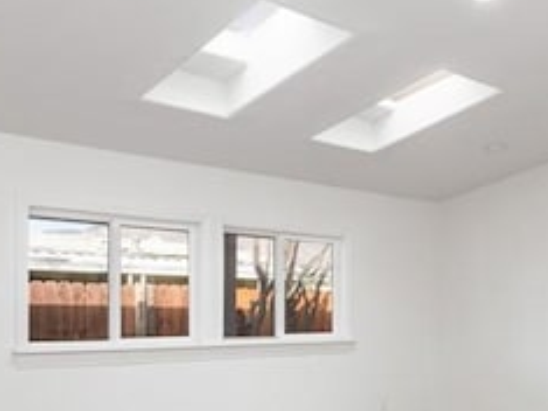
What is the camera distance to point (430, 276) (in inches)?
265

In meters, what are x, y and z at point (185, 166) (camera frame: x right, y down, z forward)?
(-0.61, -0.25, 5.33)

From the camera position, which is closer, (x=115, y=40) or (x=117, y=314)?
(x=115, y=40)

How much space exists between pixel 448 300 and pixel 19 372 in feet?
12.9

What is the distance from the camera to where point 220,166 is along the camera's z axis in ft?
17.9

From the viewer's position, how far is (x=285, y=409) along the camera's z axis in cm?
559

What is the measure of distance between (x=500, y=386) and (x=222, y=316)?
2628 mm

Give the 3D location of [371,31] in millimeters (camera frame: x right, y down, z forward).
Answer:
(529, -887, 3749)

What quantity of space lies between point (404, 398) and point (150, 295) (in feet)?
8.69

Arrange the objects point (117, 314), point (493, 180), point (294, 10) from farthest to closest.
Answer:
1. point (493, 180)
2. point (117, 314)
3. point (294, 10)

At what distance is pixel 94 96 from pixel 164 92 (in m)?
0.43

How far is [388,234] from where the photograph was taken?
6.44m

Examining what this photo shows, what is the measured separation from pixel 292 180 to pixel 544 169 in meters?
2.19

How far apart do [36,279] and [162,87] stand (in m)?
1.51

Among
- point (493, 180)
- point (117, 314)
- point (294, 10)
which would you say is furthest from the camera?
point (493, 180)

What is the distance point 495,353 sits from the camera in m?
6.12

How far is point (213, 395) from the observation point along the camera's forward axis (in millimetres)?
5232

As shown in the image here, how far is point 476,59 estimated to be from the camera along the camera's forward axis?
160 inches

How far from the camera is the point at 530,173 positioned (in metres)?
6.02

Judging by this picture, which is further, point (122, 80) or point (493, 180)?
point (493, 180)

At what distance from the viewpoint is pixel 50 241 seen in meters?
4.91

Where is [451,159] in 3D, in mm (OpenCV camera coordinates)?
(1467, -363, 5682)
